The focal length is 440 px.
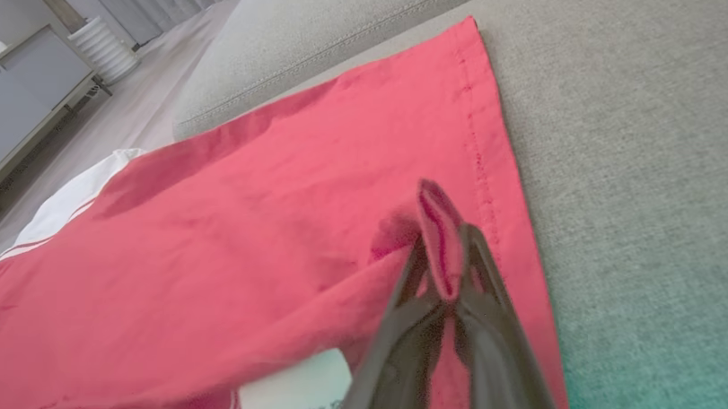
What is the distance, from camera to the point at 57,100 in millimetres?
2777

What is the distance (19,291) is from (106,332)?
13.6 centimetres

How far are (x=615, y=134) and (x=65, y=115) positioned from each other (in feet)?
10.748

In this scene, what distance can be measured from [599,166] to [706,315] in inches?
2.33

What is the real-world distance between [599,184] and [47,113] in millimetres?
3151

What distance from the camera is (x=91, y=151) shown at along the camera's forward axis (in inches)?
91.34

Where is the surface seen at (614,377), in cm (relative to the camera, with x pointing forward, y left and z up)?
(9.9, -6.1, -4.3)

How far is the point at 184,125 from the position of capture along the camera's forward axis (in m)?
0.623

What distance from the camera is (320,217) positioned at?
0.621 ft

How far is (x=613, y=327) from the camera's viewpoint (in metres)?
0.105

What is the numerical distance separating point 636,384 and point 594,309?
2.1cm

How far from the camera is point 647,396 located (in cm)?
9.3

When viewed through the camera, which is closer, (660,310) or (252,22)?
(660,310)

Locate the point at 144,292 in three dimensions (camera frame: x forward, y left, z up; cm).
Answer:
(22.8, 10.1, -4.2)

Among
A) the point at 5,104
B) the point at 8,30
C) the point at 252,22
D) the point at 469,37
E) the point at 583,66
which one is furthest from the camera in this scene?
the point at 8,30

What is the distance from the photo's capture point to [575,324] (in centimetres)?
11.1

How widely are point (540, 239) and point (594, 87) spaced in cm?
7.6

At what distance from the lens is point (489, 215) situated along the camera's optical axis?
0.143m

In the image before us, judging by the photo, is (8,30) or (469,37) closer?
(469,37)

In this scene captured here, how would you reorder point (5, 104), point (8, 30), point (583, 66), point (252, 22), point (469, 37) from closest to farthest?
point (583, 66) < point (469, 37) < point (252, 22) < point (5, 104) < point (8, 30)

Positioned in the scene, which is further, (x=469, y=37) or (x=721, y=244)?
(x=469, y=37)

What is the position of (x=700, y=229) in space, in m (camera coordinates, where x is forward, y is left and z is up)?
(0.107, -0.092, -0.007)

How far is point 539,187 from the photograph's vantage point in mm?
146
